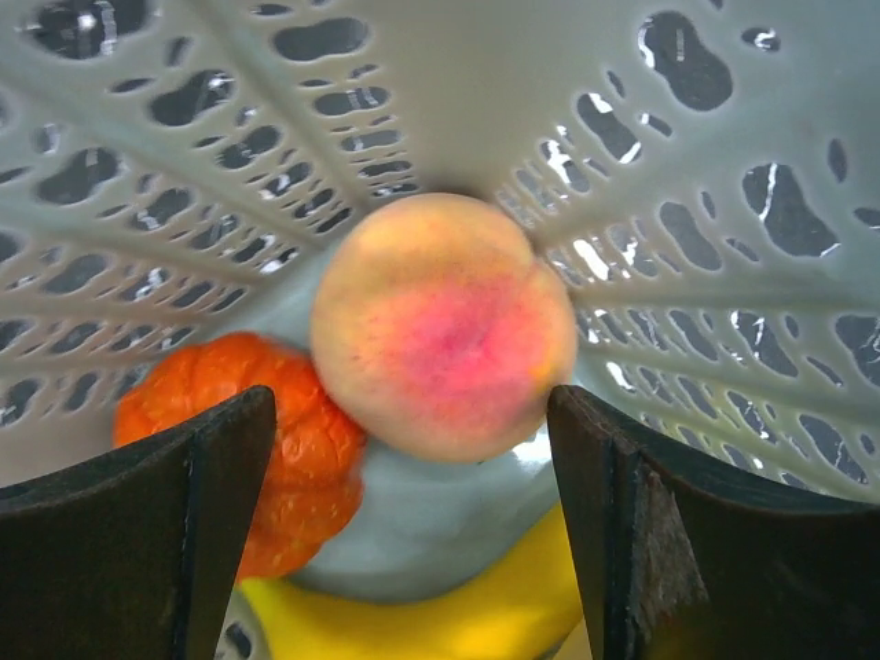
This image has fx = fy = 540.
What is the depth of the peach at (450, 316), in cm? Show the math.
Physical size ≈ 7.1 cm
Endpoints: (381, 439), (507, 217)
Apparent size = sqrt((507 - 381)^2 + (439 - 217)^2) = 255 px
Depth = focal length * physical size / apparent size = 540 * 7.1 / 255 = 15.0 cm
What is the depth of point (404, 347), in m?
0.142
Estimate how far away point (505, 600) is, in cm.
17.8
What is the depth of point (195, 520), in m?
0.098
